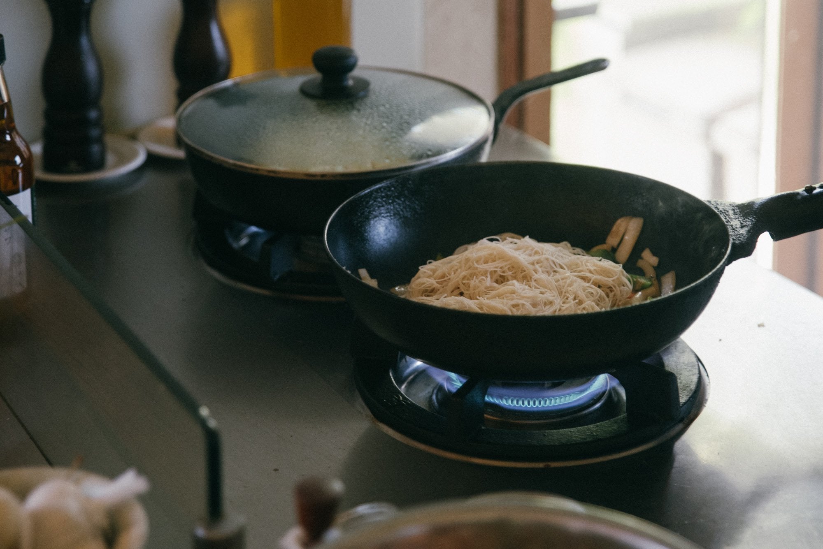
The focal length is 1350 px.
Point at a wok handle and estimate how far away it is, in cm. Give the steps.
Pixel: (539, 86)
Edge pixels: (494, 109), (607, 59)
Span in the image = √((607 - 494)² + (109 - 59)²) = 124 px
Physical span ≈ 11.7 cm
Depth = focal length · physical span / span in the image = 1350 · 11.7 / 124 = 127.4 cm
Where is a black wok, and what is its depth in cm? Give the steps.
Pixel: (318, 190)
Edge pixels: (187, 160), (605, 65)
Span in the image = √((605 - 187)² + (160 - 65)²) = 429 px
Physical span ≈ 37.7 cm
Depth = focal length · physical span / span in the image = 1350 · 37.7 / 429 = 118.6 cm
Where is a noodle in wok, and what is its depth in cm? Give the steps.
Pixel: (538, 275)
Edge pixels: (363, 280), (674, 273)
Span in the image = √((674 - 363)² + (280 - 273)²) = 311 px
Physical span ≈ 24.9 cm
Depth = focal length · physical span / span in the image = 1350 · 24.9 / 311 = 108.1 cm
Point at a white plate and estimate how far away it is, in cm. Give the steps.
Pixel: (113, 161)
Edge pixels: (34, 172), (145, 154)
Span in the image = √((145 - 34)² + (172 - 154)²) = 112 px
Physical span ≈ 11.9 cm
Depth = focal length · physical span / span in the image = 1350 · 11.9 / 112 = 143.4 cm
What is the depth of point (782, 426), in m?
1.025
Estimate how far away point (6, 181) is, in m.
1.144
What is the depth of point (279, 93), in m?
1.272
